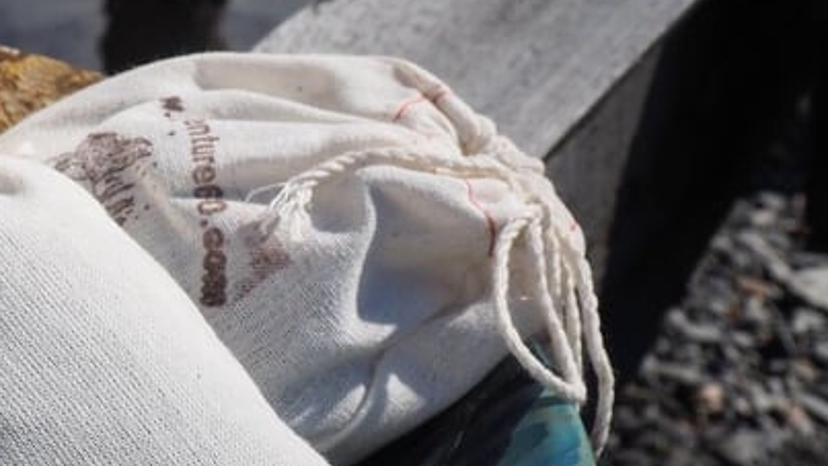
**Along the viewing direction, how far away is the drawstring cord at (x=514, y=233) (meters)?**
0.543 m

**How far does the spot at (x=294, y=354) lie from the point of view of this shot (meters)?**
0.539 m

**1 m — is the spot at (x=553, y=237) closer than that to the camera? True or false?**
true

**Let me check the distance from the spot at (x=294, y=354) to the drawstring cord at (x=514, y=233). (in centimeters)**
4.6 cm

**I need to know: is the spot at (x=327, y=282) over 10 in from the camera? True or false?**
true

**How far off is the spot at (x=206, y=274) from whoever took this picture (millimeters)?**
551 mm

